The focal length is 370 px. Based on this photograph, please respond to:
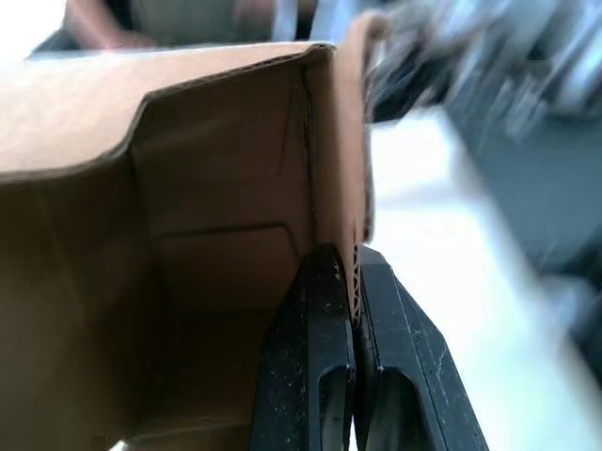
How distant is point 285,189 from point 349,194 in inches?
2.07

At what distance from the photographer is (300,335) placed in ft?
0.202

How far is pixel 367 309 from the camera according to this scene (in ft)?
0.217

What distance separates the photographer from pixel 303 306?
66 millimetres

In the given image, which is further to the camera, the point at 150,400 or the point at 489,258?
the point at 489,258

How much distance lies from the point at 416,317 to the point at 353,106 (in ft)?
0.124

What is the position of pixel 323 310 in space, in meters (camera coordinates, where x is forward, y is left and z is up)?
(0.066, -0.004, -0.015)

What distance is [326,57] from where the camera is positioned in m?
0.072

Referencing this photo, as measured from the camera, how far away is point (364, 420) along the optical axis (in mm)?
62

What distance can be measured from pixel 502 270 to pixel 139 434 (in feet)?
1.152

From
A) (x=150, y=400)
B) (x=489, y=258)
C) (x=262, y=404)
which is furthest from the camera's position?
(x=489, y=258)

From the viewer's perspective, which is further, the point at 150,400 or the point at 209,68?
the point at 150,400

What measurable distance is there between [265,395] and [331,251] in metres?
0.033

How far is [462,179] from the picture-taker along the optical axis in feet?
1.439

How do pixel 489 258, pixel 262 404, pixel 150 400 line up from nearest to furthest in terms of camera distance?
pixel 262 404 → pixel 150 400 → pixel 489 258

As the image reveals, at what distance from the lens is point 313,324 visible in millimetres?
63

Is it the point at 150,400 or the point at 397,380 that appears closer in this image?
the point at 397,380

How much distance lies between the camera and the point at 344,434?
62 mm

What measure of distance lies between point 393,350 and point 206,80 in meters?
0.053

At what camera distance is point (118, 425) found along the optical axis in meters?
0.095

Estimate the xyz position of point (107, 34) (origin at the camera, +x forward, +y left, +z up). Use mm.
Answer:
(889, 469, 462)

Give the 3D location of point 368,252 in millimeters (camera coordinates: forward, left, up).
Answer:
(77, -14, -6)
